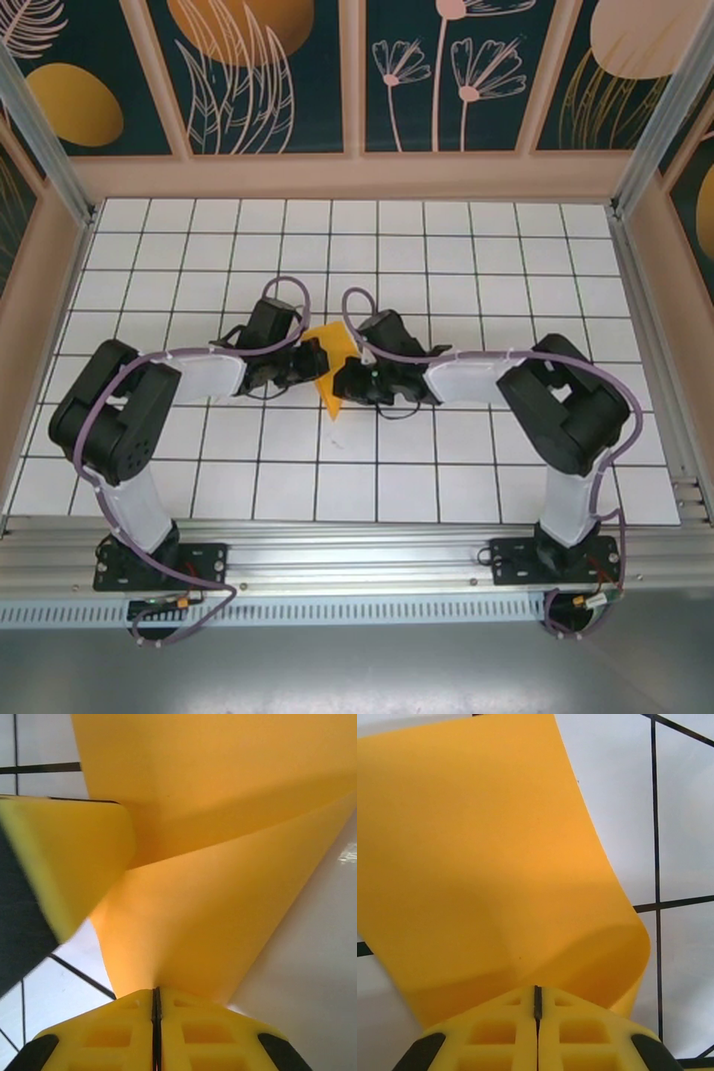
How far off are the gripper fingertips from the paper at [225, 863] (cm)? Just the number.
4.9
